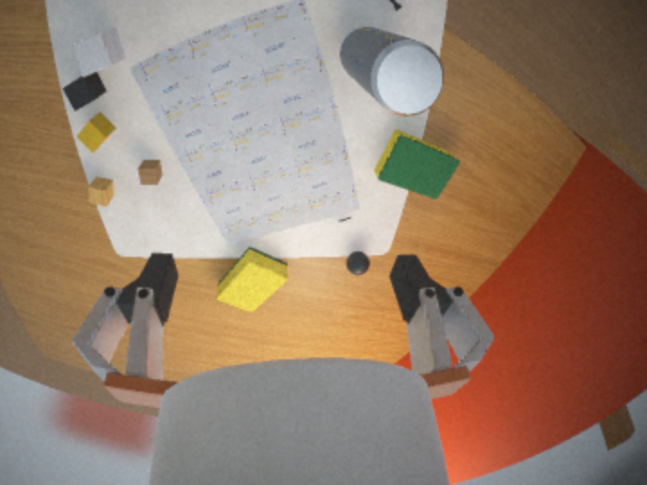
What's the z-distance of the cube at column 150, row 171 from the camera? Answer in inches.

Its depth is about 13.2 in.

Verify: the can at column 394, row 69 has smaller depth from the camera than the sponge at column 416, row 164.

yes

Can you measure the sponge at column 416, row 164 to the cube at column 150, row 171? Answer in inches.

13.4 in

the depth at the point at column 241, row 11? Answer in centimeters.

25.3 cm, roughly.

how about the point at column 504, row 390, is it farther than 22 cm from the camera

yes

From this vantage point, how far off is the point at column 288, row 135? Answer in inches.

About 14.3 in from the camera.

